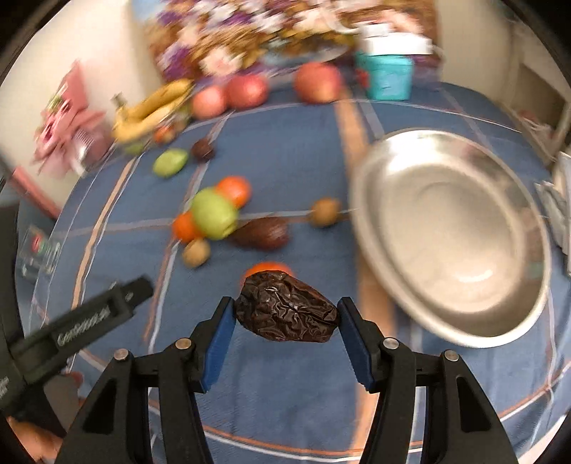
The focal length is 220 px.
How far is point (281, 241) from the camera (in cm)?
18.1
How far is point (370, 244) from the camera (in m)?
0.147
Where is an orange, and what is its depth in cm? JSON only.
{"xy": [235, 187], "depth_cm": 21.3}
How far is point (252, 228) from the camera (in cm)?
18.5
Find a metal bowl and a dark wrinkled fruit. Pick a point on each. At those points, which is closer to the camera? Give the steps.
Metal bowl: pixel (450, 231), depth ≈ 16.5 cm
Dark wrinkled fruit: pixel (276, 306), depth ≈ 10.0 cm
Depths: 10.0 < 16.5
Closer: dark wrinkled fruit
